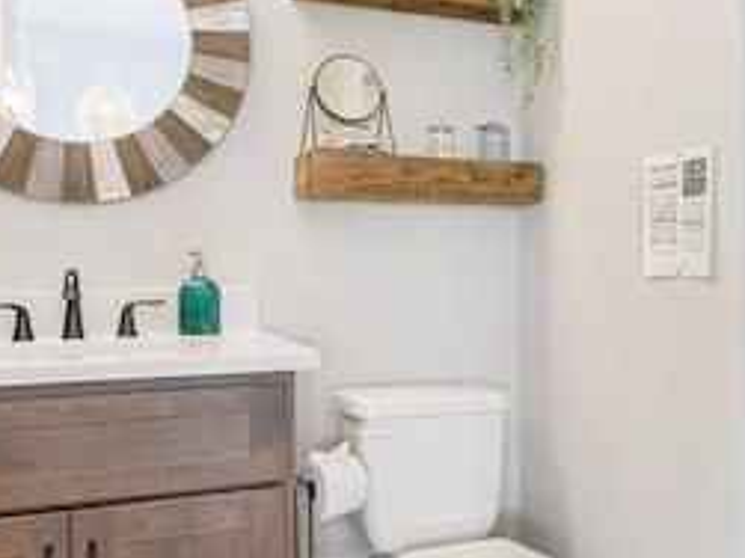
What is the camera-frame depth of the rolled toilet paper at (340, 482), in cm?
200.8
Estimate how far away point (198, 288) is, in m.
2.098
